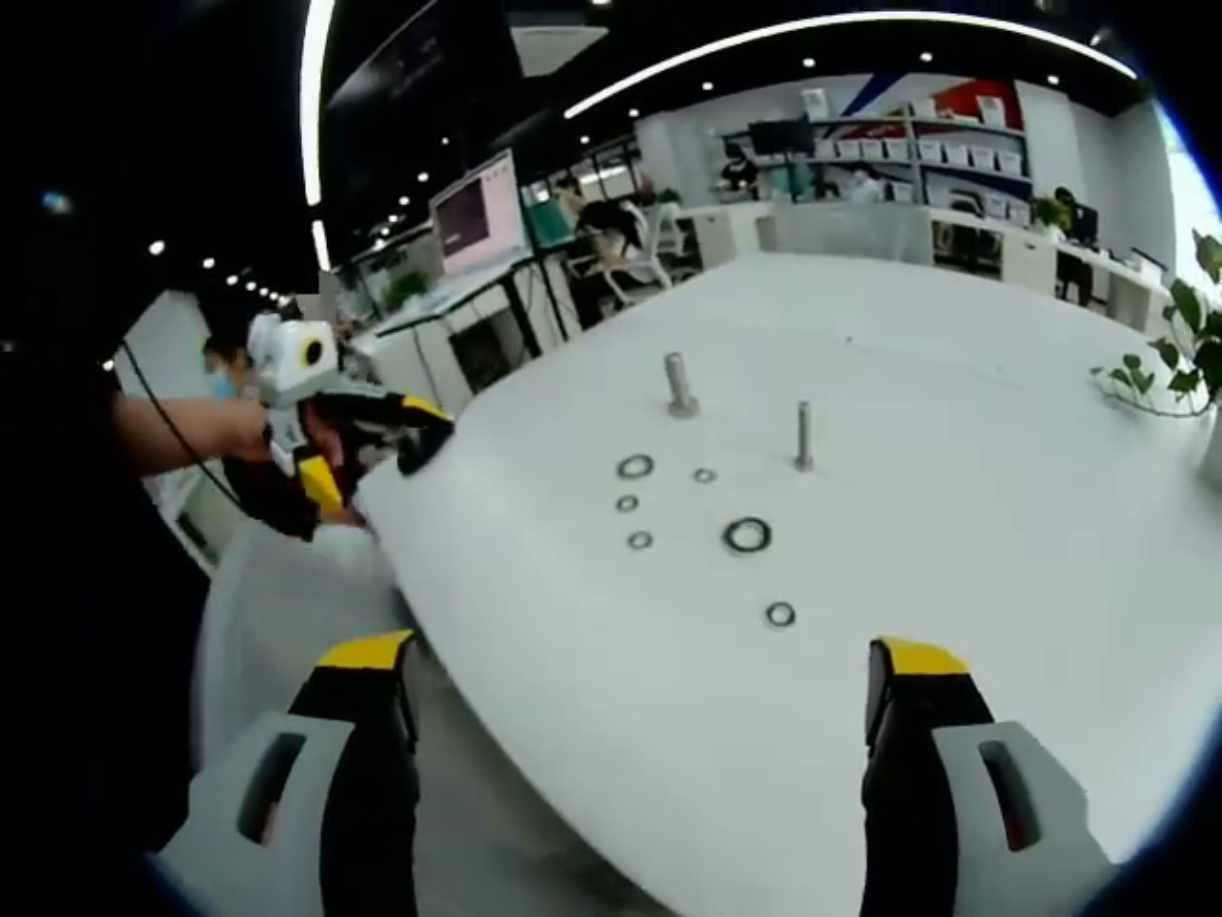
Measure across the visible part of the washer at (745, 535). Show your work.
Physical size ≈ 3.5 cm
Edges: (722, 535), (770, 535)
Size in pixels = 770 − 722 = 48 px
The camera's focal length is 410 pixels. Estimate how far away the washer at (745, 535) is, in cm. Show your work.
Distance = focal length × physical size ÷ size in pixels = 410 × 3.5 ÷ 48 = 29.9 cm
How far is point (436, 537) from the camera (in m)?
0.376
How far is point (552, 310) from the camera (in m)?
2.337
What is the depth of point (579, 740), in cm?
19.3
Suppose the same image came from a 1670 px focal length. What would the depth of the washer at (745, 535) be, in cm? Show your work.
Distance = focal length × physical size ÷ size in pixels = 1670 × 3.5 ÷ 48 = 121.8 cm
